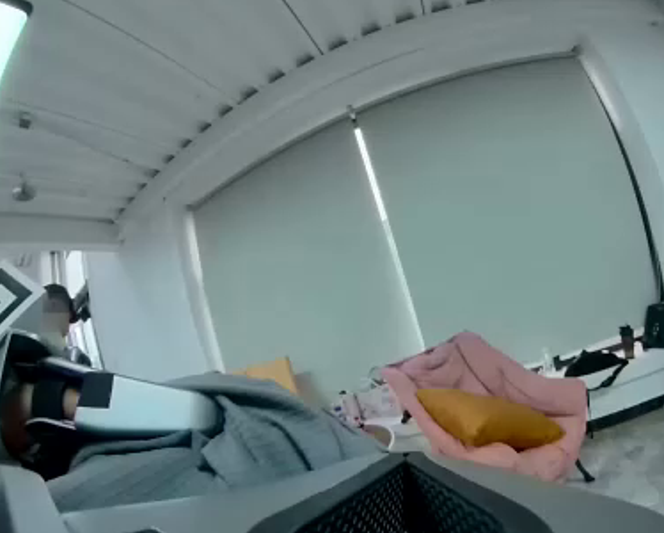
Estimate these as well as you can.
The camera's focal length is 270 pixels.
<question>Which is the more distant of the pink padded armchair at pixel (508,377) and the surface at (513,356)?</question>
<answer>the surface at (513,356)</answer>
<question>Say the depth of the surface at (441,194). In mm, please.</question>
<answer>1622mm</answer>
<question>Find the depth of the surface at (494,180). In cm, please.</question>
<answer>147.4cm</answer>
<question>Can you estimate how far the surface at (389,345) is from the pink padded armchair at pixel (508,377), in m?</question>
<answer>0.860m</answer>
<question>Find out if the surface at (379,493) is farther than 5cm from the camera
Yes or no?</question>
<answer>yes</answer>
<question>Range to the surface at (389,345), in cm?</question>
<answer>174.9cm</answer>
